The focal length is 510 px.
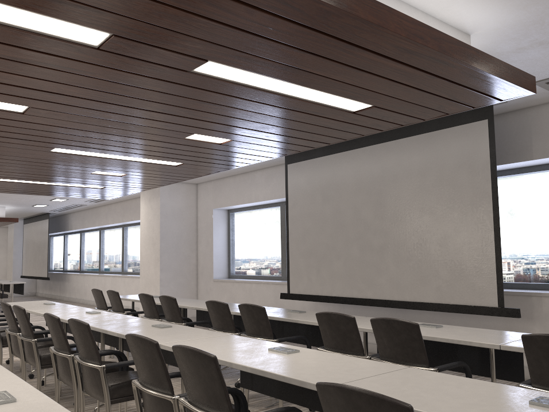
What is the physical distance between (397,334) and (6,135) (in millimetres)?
3762

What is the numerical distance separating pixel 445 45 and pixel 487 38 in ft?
3.75

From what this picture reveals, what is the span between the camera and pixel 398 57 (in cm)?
294

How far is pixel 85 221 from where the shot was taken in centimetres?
1596

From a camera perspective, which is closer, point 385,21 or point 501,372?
point 385,21

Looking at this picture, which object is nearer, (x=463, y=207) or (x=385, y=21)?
(x=385, y=21)

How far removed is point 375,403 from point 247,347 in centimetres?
174

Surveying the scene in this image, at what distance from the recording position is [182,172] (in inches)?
262

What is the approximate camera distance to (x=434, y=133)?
5786 millimetres

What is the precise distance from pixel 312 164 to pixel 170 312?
2978mm

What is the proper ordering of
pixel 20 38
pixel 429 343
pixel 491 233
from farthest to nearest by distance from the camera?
pixel 491 233
pixel 429 343
pixel 20 38

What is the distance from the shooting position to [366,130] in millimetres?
4630

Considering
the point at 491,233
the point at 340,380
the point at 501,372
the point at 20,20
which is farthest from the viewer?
the point at 491,233

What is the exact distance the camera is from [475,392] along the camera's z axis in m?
2.04

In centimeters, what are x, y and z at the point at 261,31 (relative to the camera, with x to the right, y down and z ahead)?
(-7, -88, 256)

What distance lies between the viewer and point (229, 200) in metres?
9.92

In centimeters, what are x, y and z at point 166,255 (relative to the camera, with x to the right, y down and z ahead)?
(-219, 101, 1027)

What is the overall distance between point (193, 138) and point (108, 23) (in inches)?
94.3

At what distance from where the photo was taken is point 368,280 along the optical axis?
6.40 metres

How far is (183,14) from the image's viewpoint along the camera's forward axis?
93.5 inches

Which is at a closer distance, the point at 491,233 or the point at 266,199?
the point at 491,233

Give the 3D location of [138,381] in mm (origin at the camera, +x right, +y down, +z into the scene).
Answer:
(-769, 995, 2861)

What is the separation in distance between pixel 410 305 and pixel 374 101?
9.80ft
